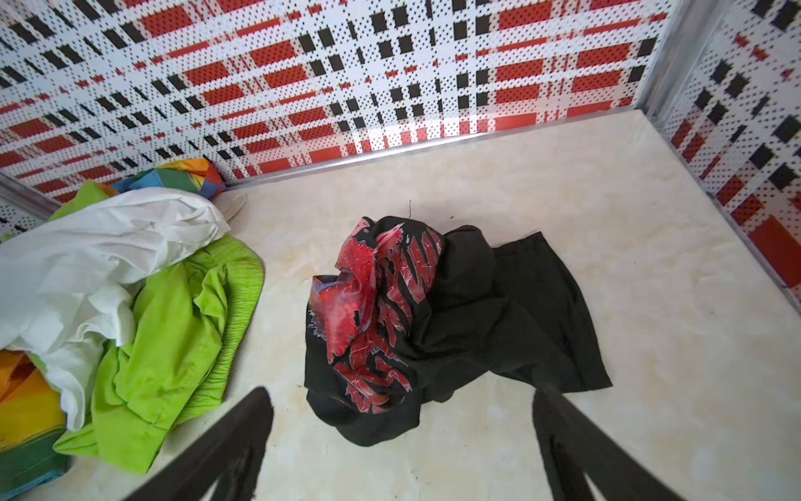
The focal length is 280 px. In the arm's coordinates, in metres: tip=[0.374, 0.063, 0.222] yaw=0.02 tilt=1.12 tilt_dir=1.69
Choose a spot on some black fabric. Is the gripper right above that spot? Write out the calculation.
Black fabric: at (502, 317)
Spot straight below the gripper: (450, 445)
Gap right in the picture ≈ 0.060 m
Gap up in the picture ≈ 0.083 m
Picture right, in the arm's axes = (cos(yaw), sin(yaw)) = (cos(0.02), sin(0.02)) = (1.000, 0.020)
Picture up, in the arm's axes = (-sin(yaw), cos(yaw)) = (-0.020, 1.000)
Move = gap right * picture right + gap up * picture up = 0.060 * (1.000, 0.020) + 0.083 * (-0.020, 1.000) = (0.058, 0.084) m
Target = tip + move = (0.374, 0.063) + (0.058, 0.084) = (0.432, 0.147) m
Distance to move = sqrt(0.058^2 + 0.084^2) = 0.102 m
Lined up (within 0.02 m)? 0.102 >= 0.02, so no
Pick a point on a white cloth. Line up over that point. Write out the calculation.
White cloth: at (112, 256)
Spot straight below the gripper: (450, 445)
Gap right in the picture ≈ -0.356 m
Gap up in the picture ≈ 0.170 m
Picture right, in the arm's axes = (cos(yaw), sin(yaw)) = (cos(0.02), sin(0.02)) = (1.000, 0.020)
Picture up, in the arm's axes = (-sin(yaw), cos(yaw)) = (-0.020, 1.000)
Move = gap right * picture right + gap up * picture up = -0.356 * (1.000, 0.020) + 0.170 * (-0.020, 1.000) = (-0.359, 0.163) m
Target = tip + move = (0.374, 0.063) + (-0.359, 0.163) = (0.015, 0.226) m
Distance to move = sqrt((-0.359)^2 + 0.163^2) = 0.394 m
Already lined up (within 0.02 m)? 0.394 >= 0.02, so no
